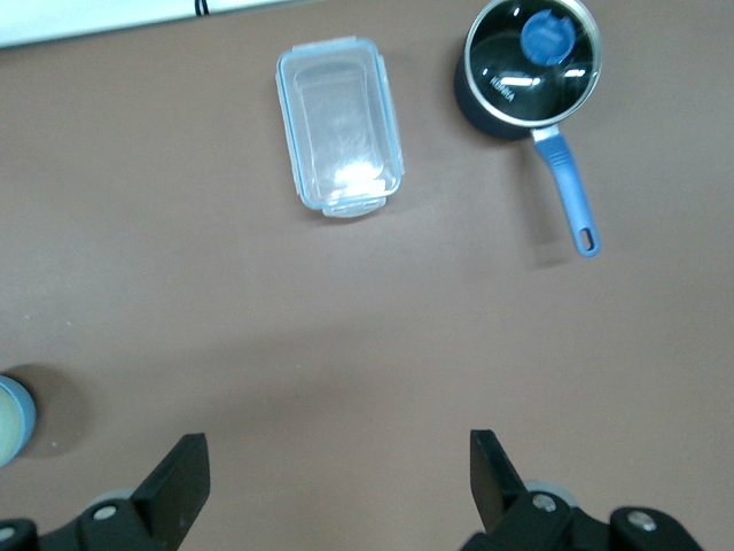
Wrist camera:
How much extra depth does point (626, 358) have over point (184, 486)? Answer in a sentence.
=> Depth-wise, point (626, 358) exceeds point (184, 486) by 20.2 inches.
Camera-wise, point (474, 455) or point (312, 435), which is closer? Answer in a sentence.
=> Comparing point (474, 455) and point (312, 435), the smaller distance from the camera belongs to point (474, 455).
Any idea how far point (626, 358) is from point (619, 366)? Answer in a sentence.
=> A string stretched from point (626, 358) to point (619, 366) would measure 0.6 inches.
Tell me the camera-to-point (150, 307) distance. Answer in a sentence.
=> Point (150, 307) has a depth from the camera of 24.8 inches.
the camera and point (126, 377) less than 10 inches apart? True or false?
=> False
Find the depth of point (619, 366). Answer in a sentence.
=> The z-distance from the camera to point (619, 366) is 25.3 inches.
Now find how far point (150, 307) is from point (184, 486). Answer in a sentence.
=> In the real scene, point (184, 486) and point (150, 307) are separated by 22.2 inches, point to point.
